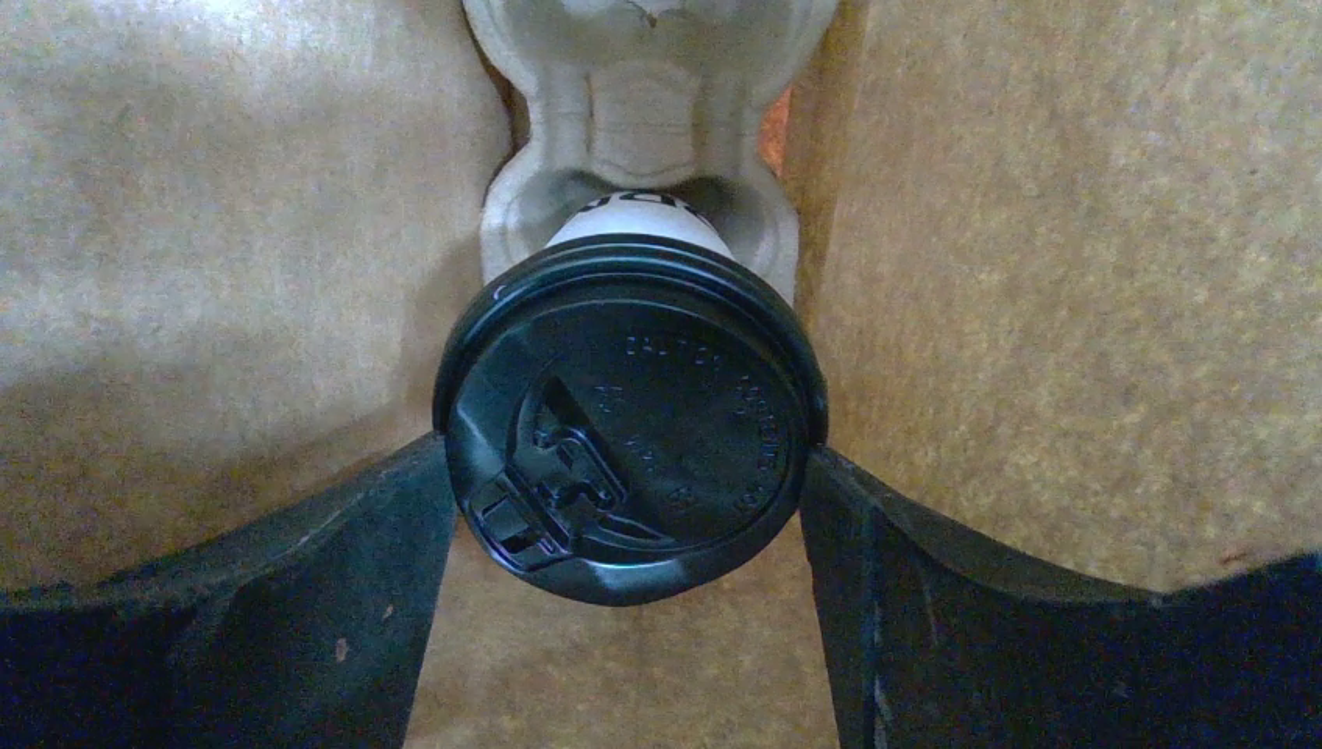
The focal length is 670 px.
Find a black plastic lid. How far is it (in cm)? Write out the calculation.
Location: (630, 404)
Edges: (452, 481), (808, 347)
Apparent size = √((808 − 452)² + (481 − 347)²) = 380 px
Actual size ≈ 7.8 cm
Depth = focal length × actual size / apparent size = 670 × 7.8 / 380 = 13.8 cm
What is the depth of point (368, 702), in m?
0.10
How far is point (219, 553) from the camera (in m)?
0.08
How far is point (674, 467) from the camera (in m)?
0.14
